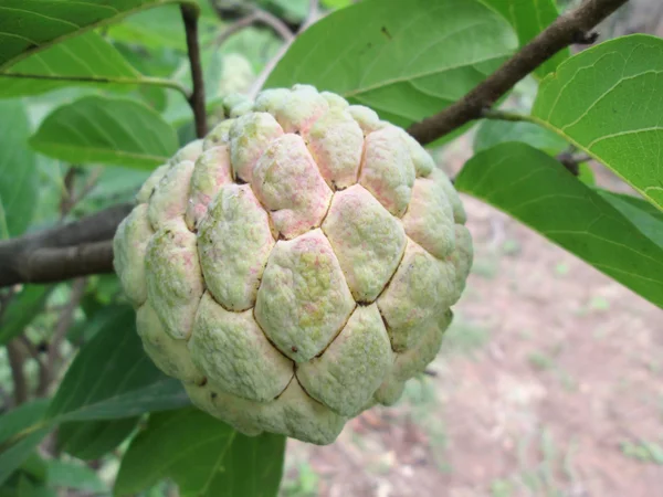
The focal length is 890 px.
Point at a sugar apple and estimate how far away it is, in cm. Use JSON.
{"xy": [293, 264], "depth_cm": 19.9}
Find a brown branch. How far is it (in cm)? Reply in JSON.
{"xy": [195, 70], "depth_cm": 26.1}
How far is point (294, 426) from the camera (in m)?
0.210
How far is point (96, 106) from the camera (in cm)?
28.6
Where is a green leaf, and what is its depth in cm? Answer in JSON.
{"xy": [106, 134], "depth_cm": 29.4}
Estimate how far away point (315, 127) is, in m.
0.210
